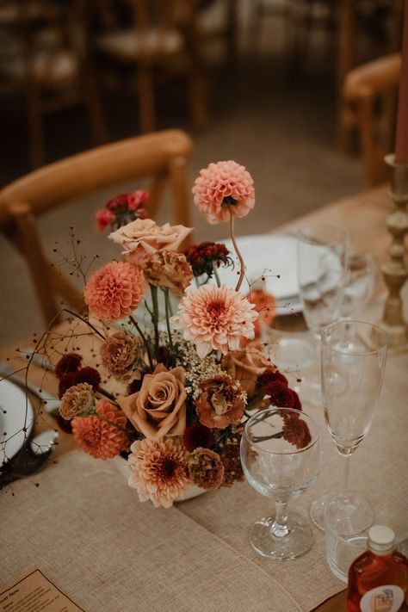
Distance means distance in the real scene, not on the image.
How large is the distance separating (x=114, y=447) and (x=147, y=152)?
1.00 m

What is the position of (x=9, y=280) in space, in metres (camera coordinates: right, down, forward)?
(-0.85, -0.11, 2.99)

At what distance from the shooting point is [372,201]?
155 centimetres

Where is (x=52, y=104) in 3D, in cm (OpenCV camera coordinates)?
(-82, -109, 369)

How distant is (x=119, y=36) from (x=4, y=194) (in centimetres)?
281

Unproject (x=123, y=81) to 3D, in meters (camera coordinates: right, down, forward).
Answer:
(-0.50, -1.39, 4.23)

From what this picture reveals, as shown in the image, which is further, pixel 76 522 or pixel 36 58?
pixel 36 58

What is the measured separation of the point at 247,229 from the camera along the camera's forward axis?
10.4 feet

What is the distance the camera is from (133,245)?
711mm

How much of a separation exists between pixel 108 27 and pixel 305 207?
2037mm

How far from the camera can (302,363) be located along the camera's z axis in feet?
3.48

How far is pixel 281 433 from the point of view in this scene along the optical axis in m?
0.76

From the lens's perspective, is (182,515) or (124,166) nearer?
(182,515)

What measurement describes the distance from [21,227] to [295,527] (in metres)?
0.88

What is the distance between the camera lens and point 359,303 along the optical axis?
111cm

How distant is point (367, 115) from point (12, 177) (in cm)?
252

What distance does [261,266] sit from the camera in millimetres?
1262

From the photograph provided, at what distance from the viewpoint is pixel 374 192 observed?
1.60 meters

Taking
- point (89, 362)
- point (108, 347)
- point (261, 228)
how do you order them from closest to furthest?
1. point (108, 347)
2. point (89, 362)
3. point (261, 228)

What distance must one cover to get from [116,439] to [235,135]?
11.9 ft

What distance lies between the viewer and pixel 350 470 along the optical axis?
0.88m

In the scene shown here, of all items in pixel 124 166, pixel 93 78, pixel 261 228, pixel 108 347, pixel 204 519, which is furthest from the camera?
pixel 93 78

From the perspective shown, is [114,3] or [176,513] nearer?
[176,513]
